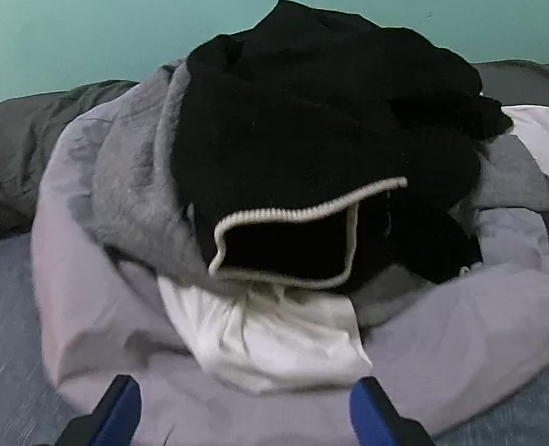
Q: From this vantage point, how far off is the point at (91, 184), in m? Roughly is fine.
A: It's roughly 0.33 m from the lens.
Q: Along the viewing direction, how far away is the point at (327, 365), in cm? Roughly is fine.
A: I'd estimate 24 cm.
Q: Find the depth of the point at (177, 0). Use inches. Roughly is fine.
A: The depth is 27 in.
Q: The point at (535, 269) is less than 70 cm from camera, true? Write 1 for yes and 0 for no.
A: 1
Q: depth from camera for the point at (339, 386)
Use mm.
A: Depth: 245 mm.
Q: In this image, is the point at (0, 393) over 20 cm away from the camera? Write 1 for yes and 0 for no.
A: 1
